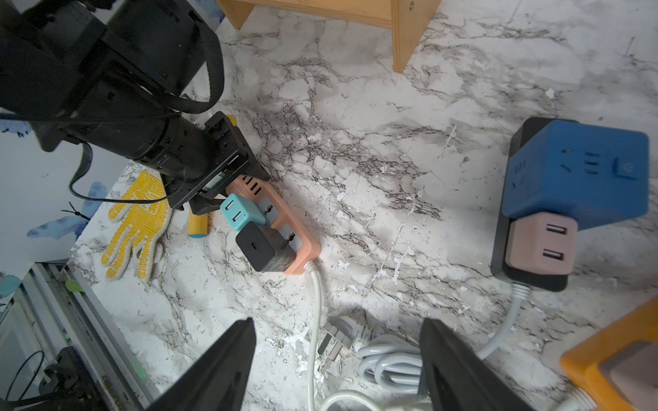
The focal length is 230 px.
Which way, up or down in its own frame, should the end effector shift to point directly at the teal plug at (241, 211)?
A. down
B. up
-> A. down
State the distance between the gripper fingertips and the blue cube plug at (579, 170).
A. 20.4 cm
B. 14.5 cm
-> A. 20.4 cm
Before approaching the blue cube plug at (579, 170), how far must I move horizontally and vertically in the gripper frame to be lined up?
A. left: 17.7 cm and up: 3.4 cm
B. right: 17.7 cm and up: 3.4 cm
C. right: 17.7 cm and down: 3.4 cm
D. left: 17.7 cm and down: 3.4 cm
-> B. right: 17.7 cm and up: 3.4 cm
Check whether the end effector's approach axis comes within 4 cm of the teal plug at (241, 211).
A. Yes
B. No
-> B. No
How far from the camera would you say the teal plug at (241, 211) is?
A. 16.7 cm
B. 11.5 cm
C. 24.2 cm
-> C. 24.2 cm
